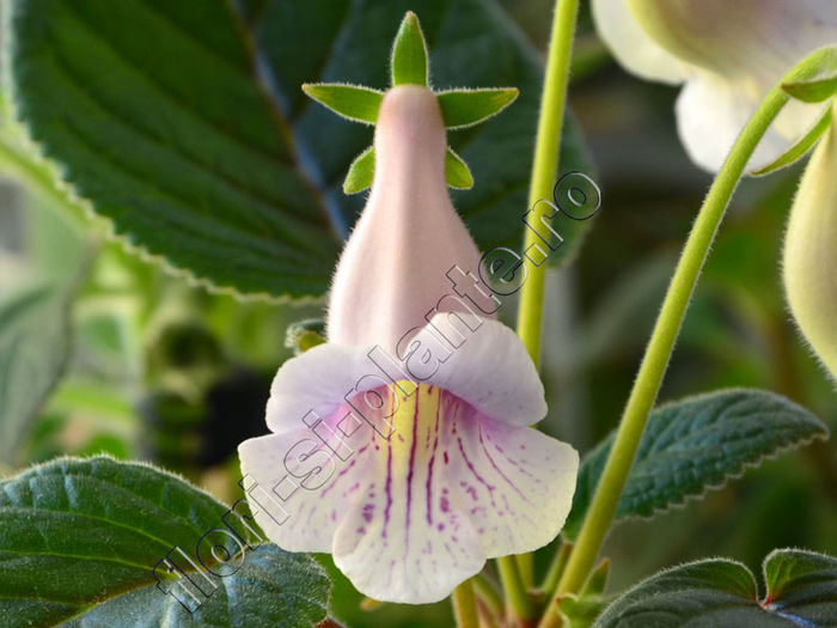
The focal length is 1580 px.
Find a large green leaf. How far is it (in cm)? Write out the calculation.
Location: (696, 449)
Endpoints: (574, 499), (804, 408)
Size in the image = √((804 − 574)² + (499 − 408)²) = 247 px
Physical size ≈ 2.6 cm
Distance from the camera = focal length × physical size / size in the image = 1580 × 2.6 / 247 = 16.6 cm
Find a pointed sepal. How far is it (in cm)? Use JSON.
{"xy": [347, 99], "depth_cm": 14.3}
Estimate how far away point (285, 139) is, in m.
0.217
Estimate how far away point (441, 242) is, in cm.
13.6
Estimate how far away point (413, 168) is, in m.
0.138
